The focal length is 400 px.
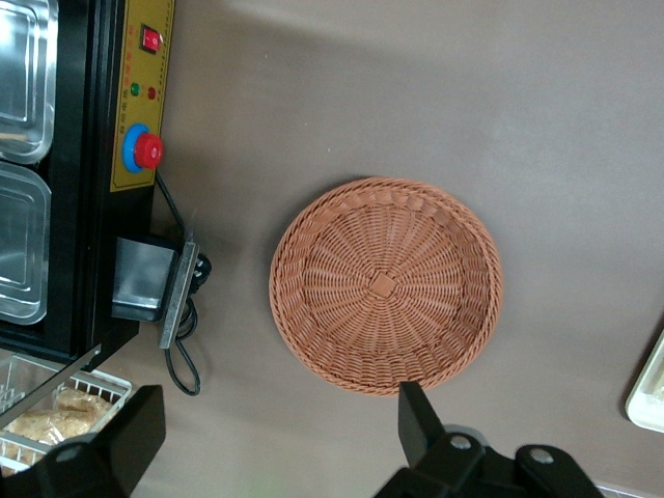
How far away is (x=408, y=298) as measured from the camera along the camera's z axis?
54.6 cm

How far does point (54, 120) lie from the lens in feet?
1.370

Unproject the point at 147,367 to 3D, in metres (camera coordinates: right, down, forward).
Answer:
(-0.293, 0.178, 0.627)

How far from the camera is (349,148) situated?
0.518 metres

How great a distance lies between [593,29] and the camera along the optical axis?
46.2 cm

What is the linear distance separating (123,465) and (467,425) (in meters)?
0.598

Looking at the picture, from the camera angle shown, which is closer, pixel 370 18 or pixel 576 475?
pixel 576 475

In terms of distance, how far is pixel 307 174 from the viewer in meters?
0.530

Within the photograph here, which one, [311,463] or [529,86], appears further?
[311,463]

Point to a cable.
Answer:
(186, 353)

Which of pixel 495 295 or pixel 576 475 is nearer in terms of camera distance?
pixel 576 475

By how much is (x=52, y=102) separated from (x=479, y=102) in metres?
0.477

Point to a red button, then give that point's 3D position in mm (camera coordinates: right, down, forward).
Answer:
(146, 150), at (-216, -119, 460)

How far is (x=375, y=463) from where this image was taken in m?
0.641

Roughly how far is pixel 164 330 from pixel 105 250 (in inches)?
5.02

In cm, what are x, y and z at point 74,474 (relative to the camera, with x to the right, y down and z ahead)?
(-5.9, 5.0, 9.1)

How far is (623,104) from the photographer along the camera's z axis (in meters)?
0.480

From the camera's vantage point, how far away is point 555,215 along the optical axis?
1.704 ft

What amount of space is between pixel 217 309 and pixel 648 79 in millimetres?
624
